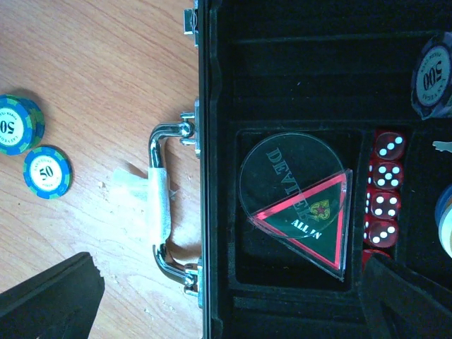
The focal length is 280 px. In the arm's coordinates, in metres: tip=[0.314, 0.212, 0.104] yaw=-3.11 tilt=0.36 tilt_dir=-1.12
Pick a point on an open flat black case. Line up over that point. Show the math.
Open flat black case: at (296, 70)
Going straight down, the gripper lands at: (249, 210)
Error right in the image ≈ 0.027 m
Error up in the image ≈ 0.083 m
Image right, in the arm's axes = (cos(yaw), sin(yaw)) = (cos(-3.11), sin(-3.11)) = (-1.000, -0.032)
Image up, in the arm's axes = (-sin(yaw), cos(yaw)) = (0.032, -1.000)
Move = error right * image right + error up * image up = 0.027 * (-1.000, -0.032) + 0.083 * (0.032, -1.000) = (-0.024, -0.084) m
New position = tip + move = (0.314, 0.212) + (-0.024, -0.084) = (0.290, 0.128) m
Length of the move = sqrt((-0.024)^2 + (-0.084)^2) = 0.087 m
Lined up before the move (within 0.02 m)? 0.087 >= 0.02, so no
